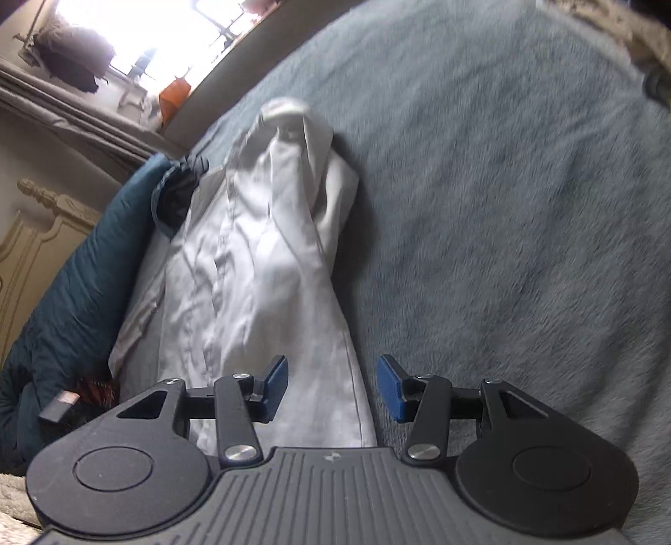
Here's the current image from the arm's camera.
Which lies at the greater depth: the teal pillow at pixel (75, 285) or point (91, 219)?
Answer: point (91, 219)
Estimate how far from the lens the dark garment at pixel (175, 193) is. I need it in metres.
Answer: roughly 0.748 metres
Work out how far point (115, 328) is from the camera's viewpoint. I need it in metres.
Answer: roughly 0.818 metres
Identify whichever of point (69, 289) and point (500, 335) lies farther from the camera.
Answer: point (69, 289)
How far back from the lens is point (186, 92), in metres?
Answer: roughly 1.553 metres
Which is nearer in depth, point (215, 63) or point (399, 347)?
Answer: point (399, 347)
